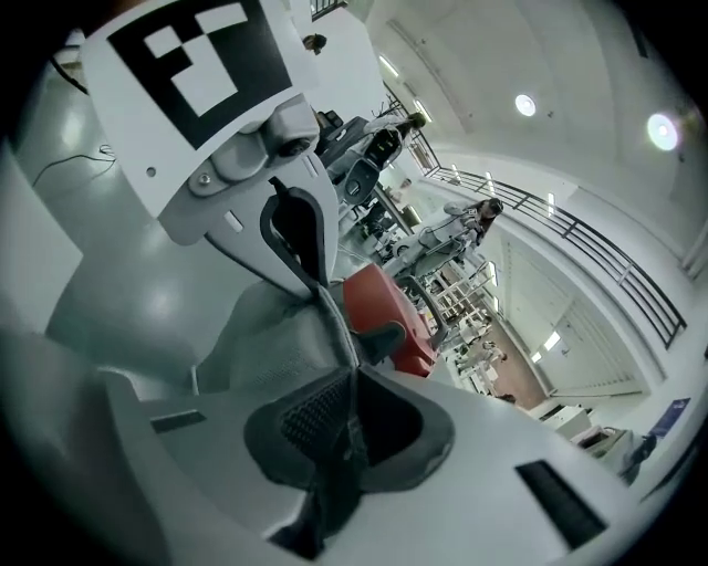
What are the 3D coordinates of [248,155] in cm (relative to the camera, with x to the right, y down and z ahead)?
(-6.1, -7.4, 7.2)

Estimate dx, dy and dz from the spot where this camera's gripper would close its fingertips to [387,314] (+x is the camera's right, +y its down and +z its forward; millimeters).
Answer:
(50, -11, 110)

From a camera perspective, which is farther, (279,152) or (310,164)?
(310,164)

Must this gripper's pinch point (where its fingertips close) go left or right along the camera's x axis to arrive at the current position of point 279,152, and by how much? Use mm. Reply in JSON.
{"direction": "left", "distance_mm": 36}

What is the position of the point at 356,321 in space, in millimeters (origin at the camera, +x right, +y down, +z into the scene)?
(2, 52, 225)

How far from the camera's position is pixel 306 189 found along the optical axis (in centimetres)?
11.4

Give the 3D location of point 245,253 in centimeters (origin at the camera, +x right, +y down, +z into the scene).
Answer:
(-7.0, -1.9, 9.4)

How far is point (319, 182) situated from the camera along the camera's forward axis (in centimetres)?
11.9

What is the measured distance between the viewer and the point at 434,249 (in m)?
1.49

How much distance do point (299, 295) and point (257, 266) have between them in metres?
0.04

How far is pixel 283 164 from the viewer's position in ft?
0.30

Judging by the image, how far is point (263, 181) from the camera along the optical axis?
8.9cm

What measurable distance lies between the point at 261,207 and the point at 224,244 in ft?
0.11

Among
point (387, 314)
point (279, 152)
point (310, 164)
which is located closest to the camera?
point (279, 152)

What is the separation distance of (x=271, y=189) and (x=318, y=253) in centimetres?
6.5

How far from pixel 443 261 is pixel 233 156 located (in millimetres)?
1715

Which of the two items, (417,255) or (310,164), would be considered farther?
(417,255)

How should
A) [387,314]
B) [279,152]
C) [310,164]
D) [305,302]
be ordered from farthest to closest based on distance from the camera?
[387,314], [305,302], [310,164], [279,152]

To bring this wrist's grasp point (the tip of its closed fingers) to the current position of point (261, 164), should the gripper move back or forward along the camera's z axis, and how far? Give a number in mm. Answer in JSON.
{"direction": "back", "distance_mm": 28}

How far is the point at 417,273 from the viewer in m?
1.67

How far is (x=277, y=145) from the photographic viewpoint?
0.07 meters

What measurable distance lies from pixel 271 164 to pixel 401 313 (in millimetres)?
204

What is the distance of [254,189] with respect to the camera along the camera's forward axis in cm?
8.7

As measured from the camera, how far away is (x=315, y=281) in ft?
0.49

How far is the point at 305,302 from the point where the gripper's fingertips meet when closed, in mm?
66
